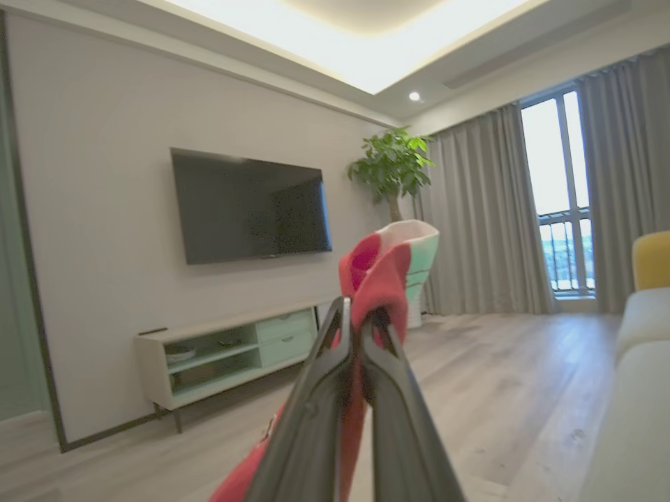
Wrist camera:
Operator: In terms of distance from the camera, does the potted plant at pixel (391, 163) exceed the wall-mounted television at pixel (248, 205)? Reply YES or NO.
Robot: YES
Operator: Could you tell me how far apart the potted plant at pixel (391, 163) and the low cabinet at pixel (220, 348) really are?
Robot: 2.17 meters
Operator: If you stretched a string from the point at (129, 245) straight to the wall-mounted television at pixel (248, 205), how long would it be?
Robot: 0.78 meters
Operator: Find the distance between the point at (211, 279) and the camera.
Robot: 2.31 meters
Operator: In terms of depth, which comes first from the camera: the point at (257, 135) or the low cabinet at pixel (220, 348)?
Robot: The low cabinet at pixel (220, 348)
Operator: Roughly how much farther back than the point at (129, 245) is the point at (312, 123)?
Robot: 1.12 meters
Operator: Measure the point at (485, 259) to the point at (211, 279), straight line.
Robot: 2.64 meters
